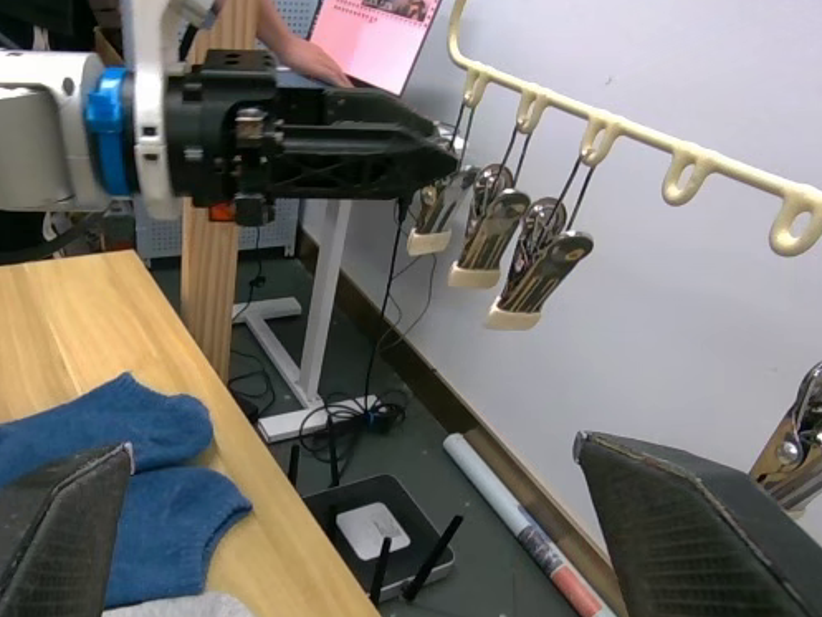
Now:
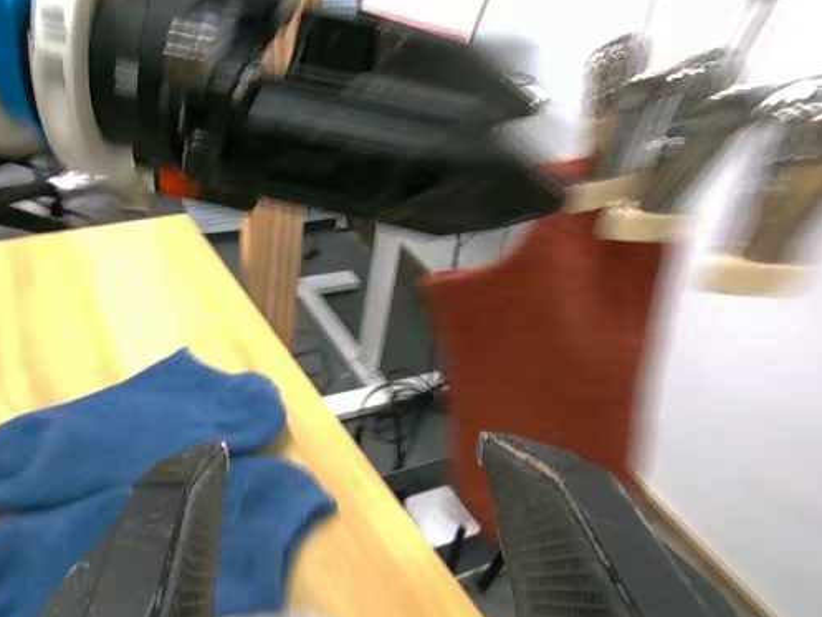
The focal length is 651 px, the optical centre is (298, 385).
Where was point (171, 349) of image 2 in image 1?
[115, 374]
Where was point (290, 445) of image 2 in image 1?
[215, 457]
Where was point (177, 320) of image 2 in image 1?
[122, 347]
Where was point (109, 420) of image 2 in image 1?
[59, 435]
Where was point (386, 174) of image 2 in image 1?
moved
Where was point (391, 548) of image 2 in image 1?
[297, 543]
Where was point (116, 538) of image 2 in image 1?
on the gripper
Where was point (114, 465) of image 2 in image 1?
hidden
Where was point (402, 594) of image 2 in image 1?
[303, 581]
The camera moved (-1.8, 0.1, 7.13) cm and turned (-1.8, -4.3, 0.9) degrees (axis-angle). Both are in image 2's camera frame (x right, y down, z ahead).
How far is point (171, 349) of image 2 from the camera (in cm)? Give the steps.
Match in image 1: (115, 374)
Lens distortion: small
Without the rotation = (115, 374) rotated by (1.8, 4.3, -0.9) degrees = (166, 356)
Disparity in y = 356 - 349 = 7 px, too small to triangulate
Depth ~ 46.2 cm
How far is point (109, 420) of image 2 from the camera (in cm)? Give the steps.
Match in image 1: (59, 435)
Lens distortion: small
Without the rotation = (59, 435) rotated by (1.8, 4.3, -0.9) degrees = (114, 417)
Disparity in x = 114 - 109 = 5 px, too small to triangulate
Depth ~ 37.8 cm
